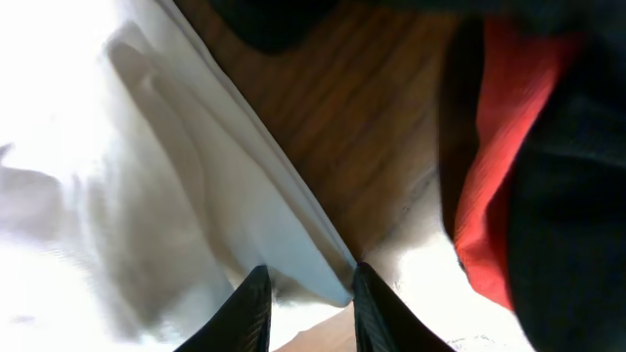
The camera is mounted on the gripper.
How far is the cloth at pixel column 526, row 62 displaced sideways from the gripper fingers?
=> 4.0 cm to the right
